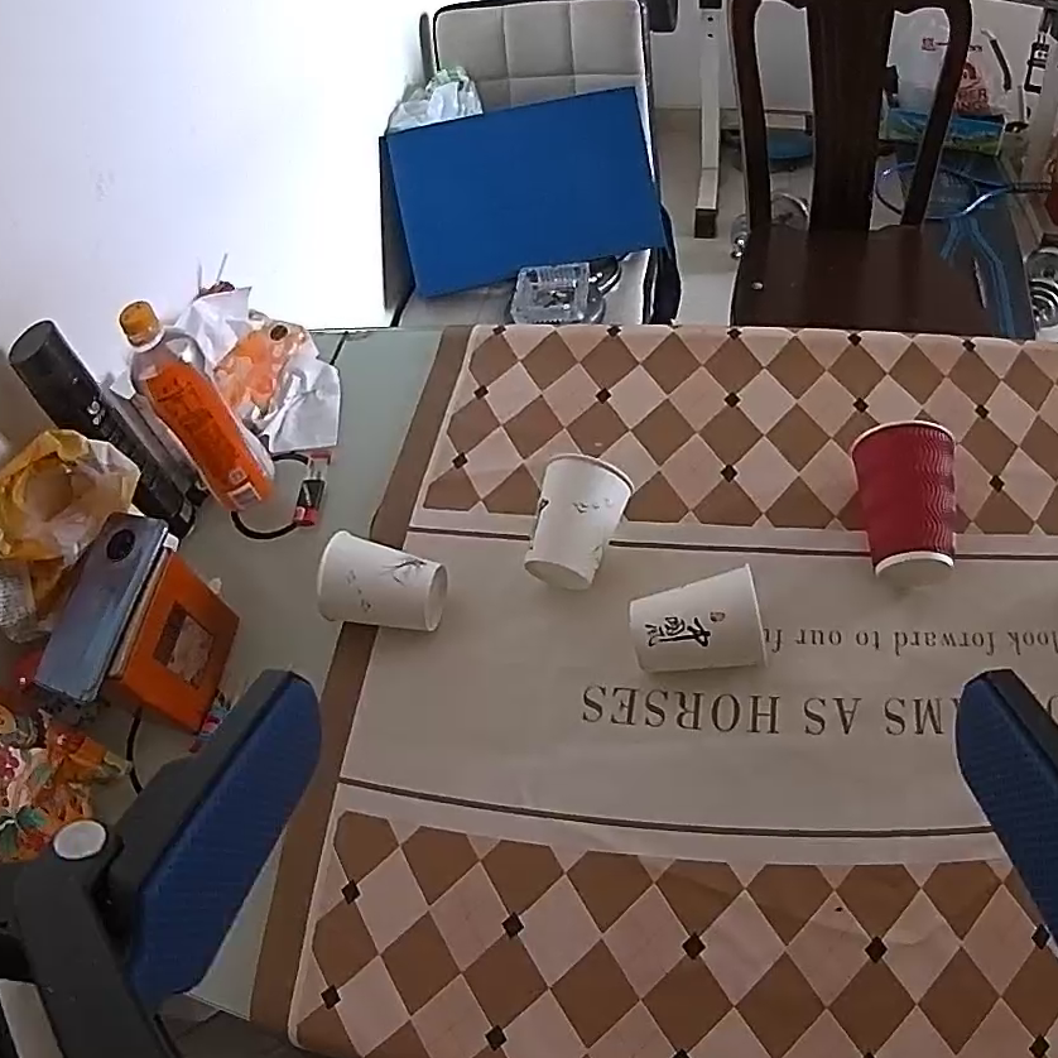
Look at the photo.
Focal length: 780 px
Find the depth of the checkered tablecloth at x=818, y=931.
43.8 centimetres, roughly.

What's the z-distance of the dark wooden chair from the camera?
Looks like 132.5 centimetres.

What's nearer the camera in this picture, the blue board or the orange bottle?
Pretty sure it's the orange bottle.

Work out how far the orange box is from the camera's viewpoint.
About 52.2 centimetres.

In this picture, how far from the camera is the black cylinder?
Somewhere near 53.9 centimetres.

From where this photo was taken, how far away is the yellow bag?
Somewhere near 49.6 centimetres.

